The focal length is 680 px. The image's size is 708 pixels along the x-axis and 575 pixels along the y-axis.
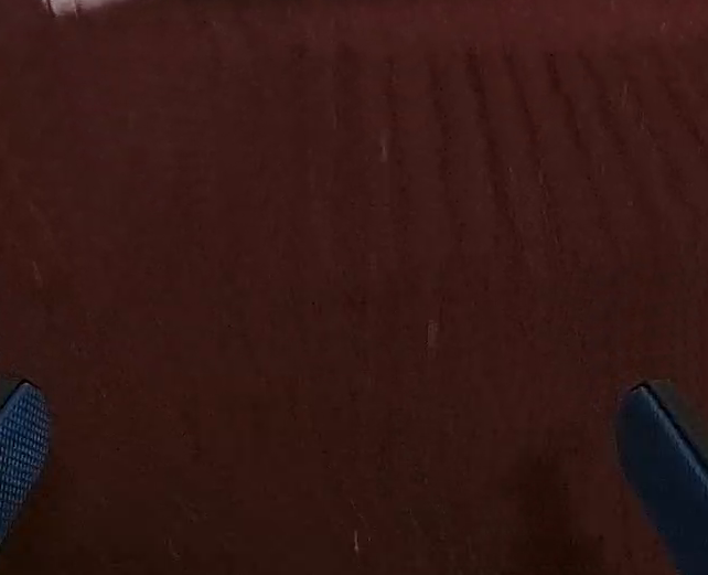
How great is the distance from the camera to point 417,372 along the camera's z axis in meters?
0.160

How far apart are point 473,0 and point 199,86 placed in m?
0.102

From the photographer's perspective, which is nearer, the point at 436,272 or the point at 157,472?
the point at 157,472

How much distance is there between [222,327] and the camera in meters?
0.162

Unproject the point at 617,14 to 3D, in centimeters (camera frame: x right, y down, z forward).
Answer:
(9.2, -9.1, 20.8)

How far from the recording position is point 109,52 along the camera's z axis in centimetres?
19.4

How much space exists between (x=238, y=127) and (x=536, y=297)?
0.306 ft

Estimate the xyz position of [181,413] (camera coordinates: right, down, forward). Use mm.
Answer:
(-39, 30, 152)

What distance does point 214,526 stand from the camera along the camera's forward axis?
141 mm

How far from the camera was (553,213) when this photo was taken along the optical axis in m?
0.174

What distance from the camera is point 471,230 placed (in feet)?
0.567

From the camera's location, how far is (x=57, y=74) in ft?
0.609

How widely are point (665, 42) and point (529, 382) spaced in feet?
0.405

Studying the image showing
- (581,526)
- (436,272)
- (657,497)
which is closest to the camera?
(657,497)

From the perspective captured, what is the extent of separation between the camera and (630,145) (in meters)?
0.181

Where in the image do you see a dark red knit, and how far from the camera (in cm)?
(379,301), 16.7 cm

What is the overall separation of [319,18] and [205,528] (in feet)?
0.513

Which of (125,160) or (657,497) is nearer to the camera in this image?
(657,497)
